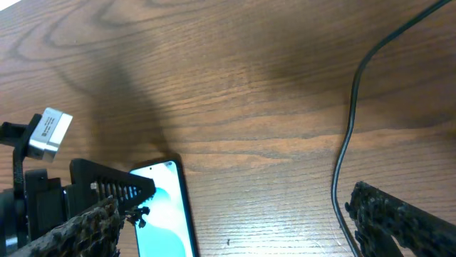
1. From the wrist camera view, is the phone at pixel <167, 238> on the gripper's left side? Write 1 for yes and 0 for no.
1
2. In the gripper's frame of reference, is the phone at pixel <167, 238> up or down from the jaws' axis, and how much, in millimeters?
down: 151 mm
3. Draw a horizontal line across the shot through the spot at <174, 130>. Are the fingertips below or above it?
below
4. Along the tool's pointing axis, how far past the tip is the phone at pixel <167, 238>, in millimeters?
113 mm
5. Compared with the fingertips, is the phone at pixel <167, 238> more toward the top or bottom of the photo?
bottom
